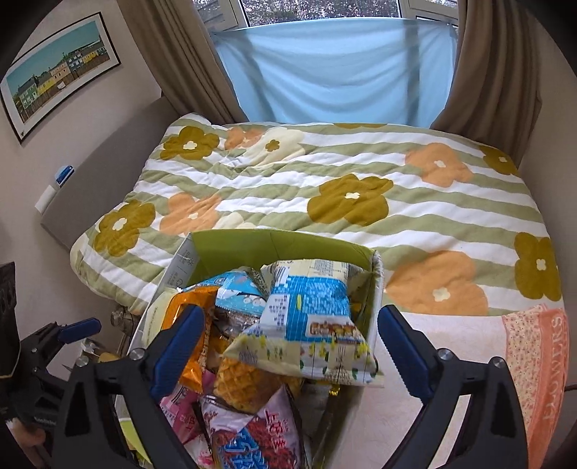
Is the spot at 272,239 out past 370 mm from the camera? Return a boolean.
False

Is the spot at 461,225 out past 300 mm from the camera? Return a boolean.
True

Is the spot at 357,250 out past 520 mm from the camera? Return a boolean.
False

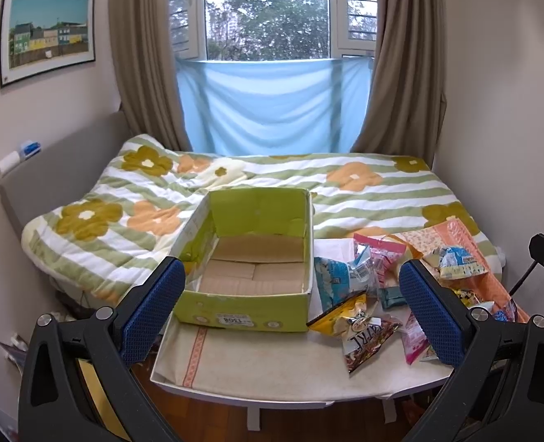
Is the spot at 431,371 out past 160 mm from the camera? Return a boolean.
True

Is the spot at 207,102 out past 1100 mm from the camera? Return a boolean.
True

Is the spot at 449,38 out past 560 mm from the camera? Return a boolean.
True

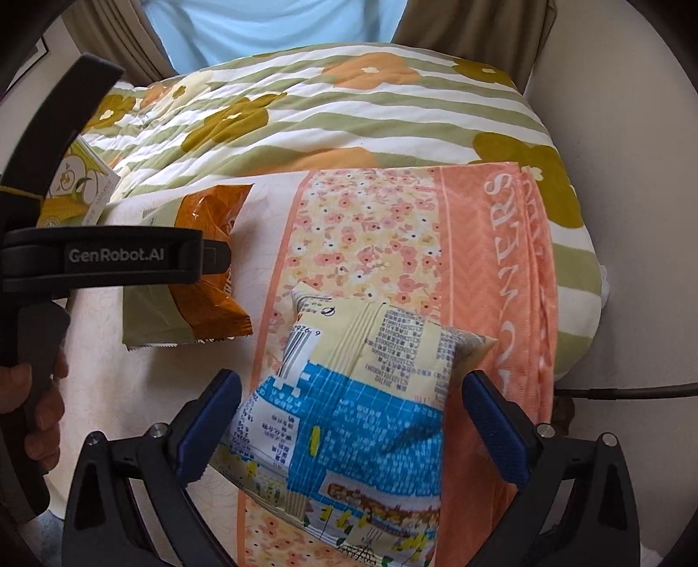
Is the spot at 334,152 out past 200 mm from the camera? Return a boolean.
True

Is the spot at 119,312 out past 400 mm from the camera? Return a boolean.
False

Is the spot at 541,200 out past 300 mm from the camera? Return a boolean.
False

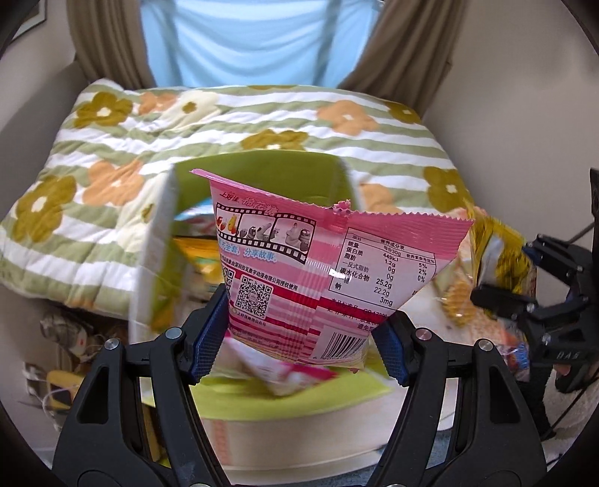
Is the spot at 331,241 out past 40 mm from the camera? Return a boolean.
True

Is the spot at 167,167 out past 300 mm from the camera? Return a boolean.
True

Is the spot at 431,335 out past 100 mm from the camera? Return a boolean.
False

